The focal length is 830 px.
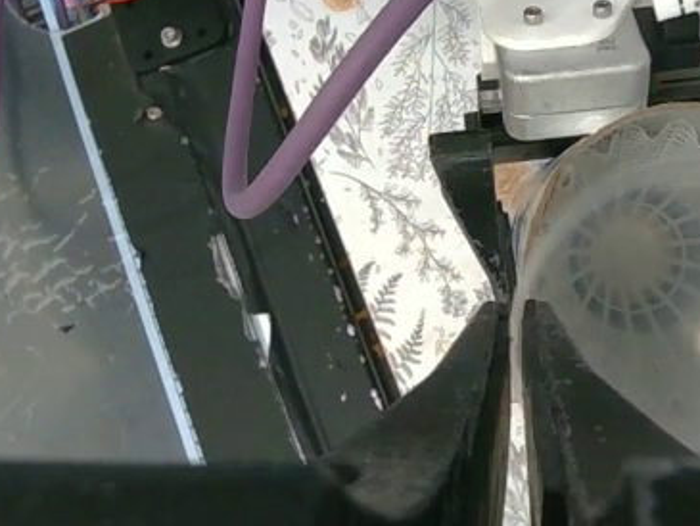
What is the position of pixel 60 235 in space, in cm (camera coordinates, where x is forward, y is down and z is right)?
(61.2, -2.0, -19.1)

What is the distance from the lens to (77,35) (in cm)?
62.3

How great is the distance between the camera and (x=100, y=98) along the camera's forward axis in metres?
0.614

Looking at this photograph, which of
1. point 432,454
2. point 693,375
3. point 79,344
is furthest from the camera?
point 79,344

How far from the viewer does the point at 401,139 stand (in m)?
0.567

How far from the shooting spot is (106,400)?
23.33 inches

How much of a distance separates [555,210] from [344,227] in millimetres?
420

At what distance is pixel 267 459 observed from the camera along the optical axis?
0.564m

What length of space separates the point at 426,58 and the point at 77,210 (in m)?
0.259

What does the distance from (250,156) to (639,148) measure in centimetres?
45.4

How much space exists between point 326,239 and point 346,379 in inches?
3.72

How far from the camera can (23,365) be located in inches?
23.94

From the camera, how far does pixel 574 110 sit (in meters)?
0.232

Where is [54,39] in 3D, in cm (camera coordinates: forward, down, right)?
(63.0, -15.9, -20.4)

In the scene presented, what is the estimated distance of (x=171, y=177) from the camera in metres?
0.596

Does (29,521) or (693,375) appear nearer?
(29,521)

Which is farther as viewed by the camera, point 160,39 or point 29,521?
point 160,39

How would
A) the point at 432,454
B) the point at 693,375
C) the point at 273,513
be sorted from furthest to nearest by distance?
1. the point at 693,375
2. the point at 432,454
3. the point at 273,513

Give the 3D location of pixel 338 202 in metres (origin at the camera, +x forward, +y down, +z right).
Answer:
(0.573, -0.041, -0.005)

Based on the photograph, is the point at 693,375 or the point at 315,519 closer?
the point at 315,519

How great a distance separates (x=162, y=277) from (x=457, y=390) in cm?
50.9

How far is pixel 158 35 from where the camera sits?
603 mm

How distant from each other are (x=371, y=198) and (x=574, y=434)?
48.9cm
